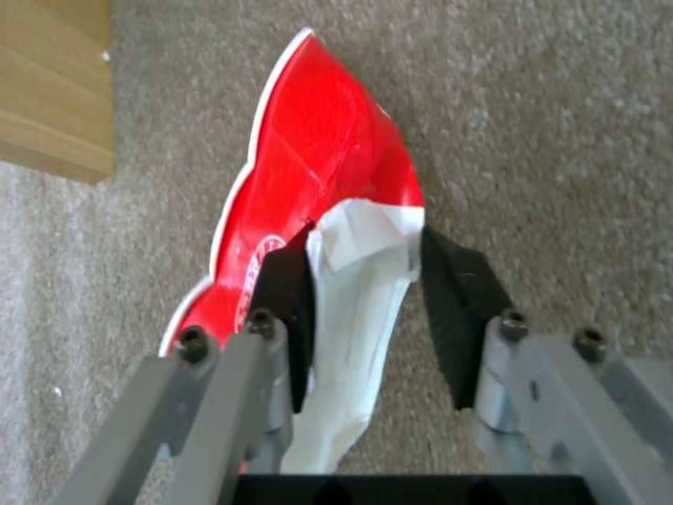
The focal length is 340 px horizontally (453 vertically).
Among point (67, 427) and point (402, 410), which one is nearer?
point (402, 410)

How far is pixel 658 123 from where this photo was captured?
11.8 cm

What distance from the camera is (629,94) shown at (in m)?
0.122

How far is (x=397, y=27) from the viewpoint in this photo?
15.6 centimetres

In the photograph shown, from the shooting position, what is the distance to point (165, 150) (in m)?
0.210

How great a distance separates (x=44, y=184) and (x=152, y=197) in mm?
117

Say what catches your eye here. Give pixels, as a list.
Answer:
- wrapper (315,155)

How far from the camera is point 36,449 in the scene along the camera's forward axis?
24.1 centimetres

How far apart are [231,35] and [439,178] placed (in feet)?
0.439

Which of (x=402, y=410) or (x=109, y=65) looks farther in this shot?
(x=109, y=65)

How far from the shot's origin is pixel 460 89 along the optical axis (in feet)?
0.472

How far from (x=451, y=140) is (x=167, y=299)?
0.169m

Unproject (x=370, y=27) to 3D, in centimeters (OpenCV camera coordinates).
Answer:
(1.6, -8.0, 16.1)

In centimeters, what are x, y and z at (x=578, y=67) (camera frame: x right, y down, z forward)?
(9.2, -5.3, 12.8)

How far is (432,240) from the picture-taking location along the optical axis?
115 mm

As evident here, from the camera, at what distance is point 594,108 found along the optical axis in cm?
12.6

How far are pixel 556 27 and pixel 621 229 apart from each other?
2.47 inches

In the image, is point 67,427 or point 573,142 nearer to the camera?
point 573,142
